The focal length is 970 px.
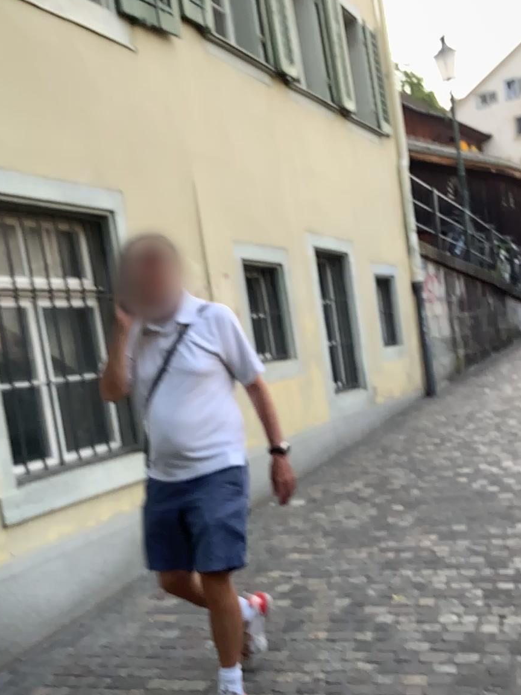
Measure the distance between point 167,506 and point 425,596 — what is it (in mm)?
1537

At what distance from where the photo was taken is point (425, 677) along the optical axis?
3449mm

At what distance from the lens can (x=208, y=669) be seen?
151 inches

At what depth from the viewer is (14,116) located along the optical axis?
5.00 metres

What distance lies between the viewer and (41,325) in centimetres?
505

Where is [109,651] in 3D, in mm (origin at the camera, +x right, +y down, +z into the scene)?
(-654, 1307, 4158)

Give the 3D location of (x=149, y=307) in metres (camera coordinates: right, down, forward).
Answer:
(-0.38, -0.14, 3.44)

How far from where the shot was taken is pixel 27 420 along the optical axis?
475 centimetres

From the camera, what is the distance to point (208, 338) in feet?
11.1

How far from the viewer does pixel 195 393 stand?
341 cm

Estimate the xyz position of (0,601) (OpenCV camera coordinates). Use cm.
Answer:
(-113, 110, 424)

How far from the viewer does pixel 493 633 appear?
3.77m

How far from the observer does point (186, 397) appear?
341 cm
